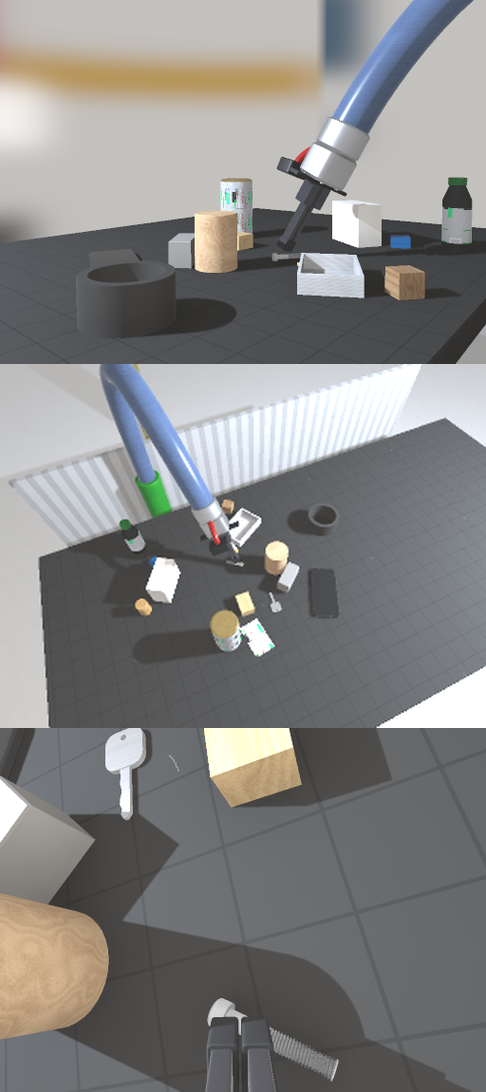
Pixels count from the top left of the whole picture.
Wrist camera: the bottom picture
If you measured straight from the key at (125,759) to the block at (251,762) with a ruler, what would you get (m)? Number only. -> 0.096
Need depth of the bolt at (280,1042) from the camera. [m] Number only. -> 0.116
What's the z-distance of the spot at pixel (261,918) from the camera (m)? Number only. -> 0.138
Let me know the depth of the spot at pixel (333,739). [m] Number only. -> 0.144
